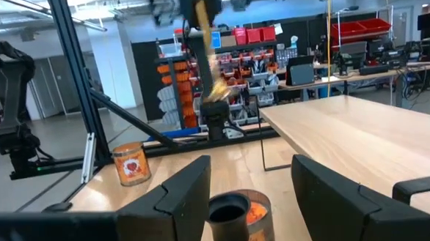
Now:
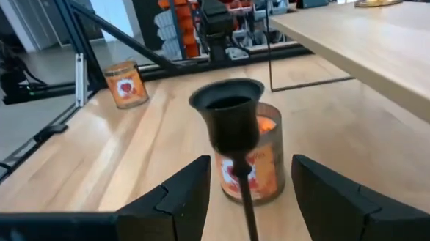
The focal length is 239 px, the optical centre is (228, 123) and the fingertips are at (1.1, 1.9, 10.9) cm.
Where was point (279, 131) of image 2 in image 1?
[269, 217]
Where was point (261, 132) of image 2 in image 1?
[254, 220]
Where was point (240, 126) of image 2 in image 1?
[236, 234]
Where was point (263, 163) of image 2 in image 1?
out of view
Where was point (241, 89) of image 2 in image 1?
[235, 200]
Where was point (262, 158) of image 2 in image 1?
out of view
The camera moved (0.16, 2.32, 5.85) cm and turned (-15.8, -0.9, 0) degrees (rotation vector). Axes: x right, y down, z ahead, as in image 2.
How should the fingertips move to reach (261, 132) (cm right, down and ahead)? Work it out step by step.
In image 1: (254, 220)
Lens distortion: small
Without the rotation = (254, 220) rotated by (15.8, 0.9, 0) degrees = (256, 149)
Shift in y = 149 - 132 = 17 px
Pixels from centre = 149 - 123 = 26 px
Depth = (focal length · move down - pixels from centre · move ahead) / shift = (239 · 2.32 - 26 · 5.85) / 17 = (554.48 - 152.1) / 17 = 402.38 / 17 = 23.7 cm
Right of the camera = (x - centre x) · depth / focal length = (261 - 228) · 23.7 / 239 = 3.3 cm
Down from the camera = (y - centre y) · depth / focal length = (132 - 123) · 23.7 / 239 = 0.9 cm
From the fingertips = (right, down, depth) - fingertips = (3.3, 0.9, 23.7) - (1.1, 1.9, 10.9) = (2.2, -1.0, 12.8) cm
Between the fingers? no
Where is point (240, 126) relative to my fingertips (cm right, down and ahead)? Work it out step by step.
In image 1: (236, 234)
Lens distortion: small
Without the rotation = (236, 234) rotated by (15.8, 0.9, 0) degrees = (239, 161)
Shift in y = 161 - 126 = 35 px
Pixels from centre = 161 - 123 = 38 px
Depth = (focal length · move down - pixels from centre · move ahead) / shift = (239 · 2.32 - 38 · 5.85) / 35 = (554.48 - 222.3) / 35 = 332.18 / 35 = 9.5 cm
Right of the camera = (x - centre x) · depth / focal length = (240 - 228) · 9.5 / 239 = 0.5 cm
Down from the camera = (y - centre y) · depth / focal length = (126 - 123) · 9.5 / 239 = 0.1 cm
From the fingertips = (right, down, depth) - fingertips = (0.5, 0.1, 9.5) - (1.1, 1.9, 10.9) = (-0.6, -1.8, -1.4) cm
Between the fingers? no
